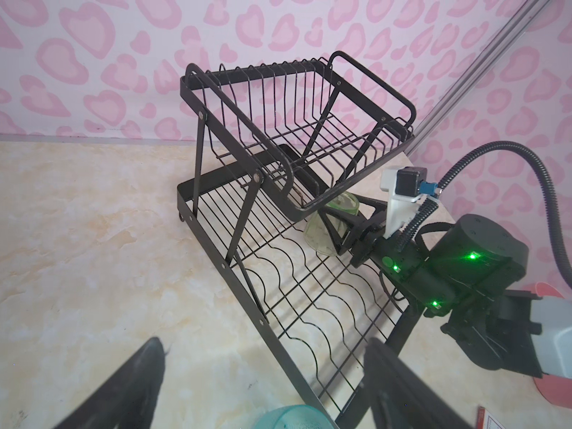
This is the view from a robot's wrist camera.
- Tell the distance of the fingers tips to the dish rack seen at (224, 265). Measure in inches. Answer in JSON.
- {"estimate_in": 11.5}
